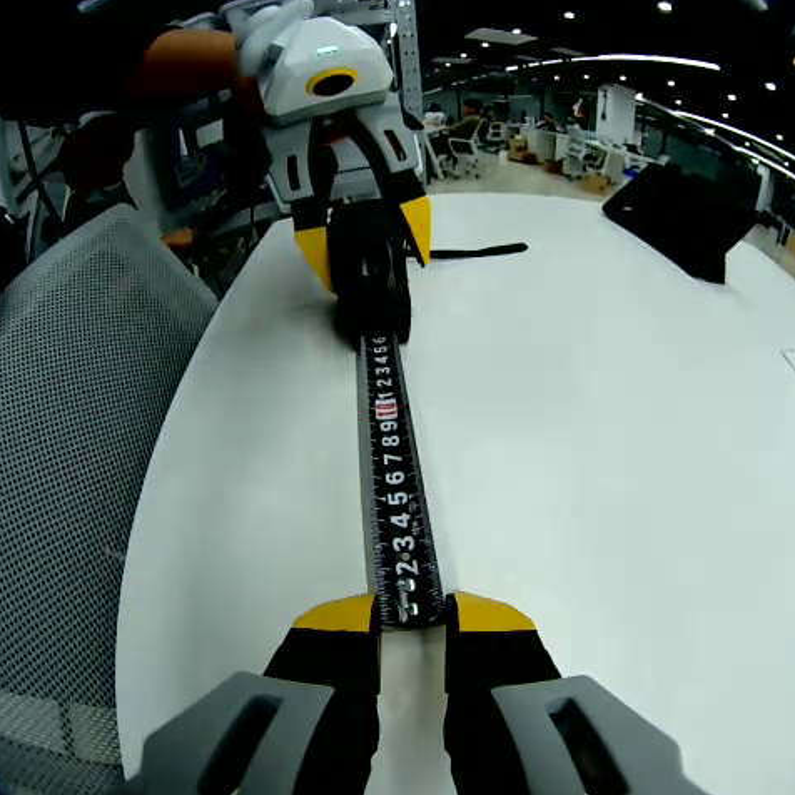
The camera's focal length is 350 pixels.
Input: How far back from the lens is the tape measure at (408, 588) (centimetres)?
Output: 11.5
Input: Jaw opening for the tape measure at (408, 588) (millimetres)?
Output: 25
